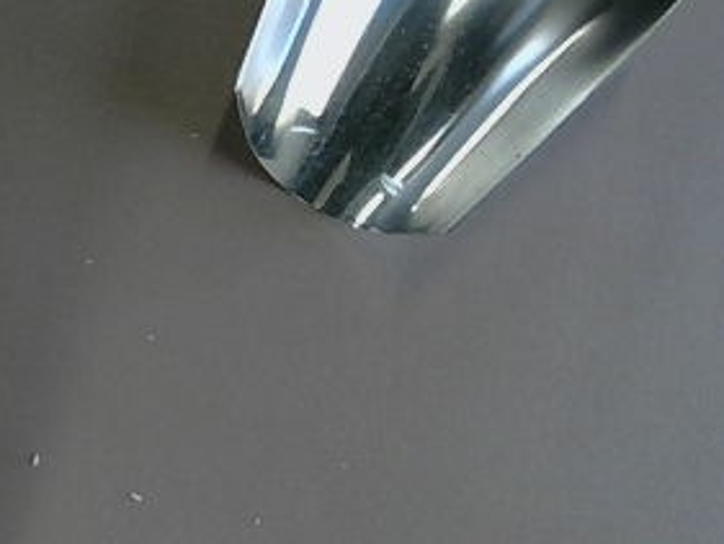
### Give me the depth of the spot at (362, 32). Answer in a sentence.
Looking through the camera, the spot at (362, 32) is about 30.8 cm away.

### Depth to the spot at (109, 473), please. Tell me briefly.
The spot at (109, 473) is at a depth of 32.1 cm.

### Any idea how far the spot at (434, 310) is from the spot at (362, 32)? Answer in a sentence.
The actual distance between the spot at (434, 310) and the spot at (362, 32) is close to 8.0 cm.

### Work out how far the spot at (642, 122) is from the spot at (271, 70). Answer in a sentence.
distance from the spot at (642, 122) to the spot at (271, 70) is roughly 10.8 cm

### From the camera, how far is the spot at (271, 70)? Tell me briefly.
The camera depth at the spot at (271, 70) is 30.7 cm.

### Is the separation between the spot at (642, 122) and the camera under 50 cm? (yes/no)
Yes.

